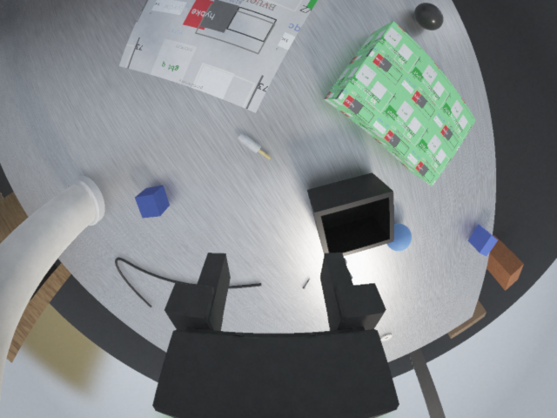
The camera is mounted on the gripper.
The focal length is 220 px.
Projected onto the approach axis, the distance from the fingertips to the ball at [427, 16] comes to 12.5 centimetres.
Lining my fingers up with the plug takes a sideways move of 2.7 centimetres left.
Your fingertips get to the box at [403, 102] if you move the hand 12.9 centimetres right, 11.1 centimetres up and 9.6 centimetres forward.
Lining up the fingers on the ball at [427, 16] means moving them 18.1 centimetres right and 23.3 centimetres up.
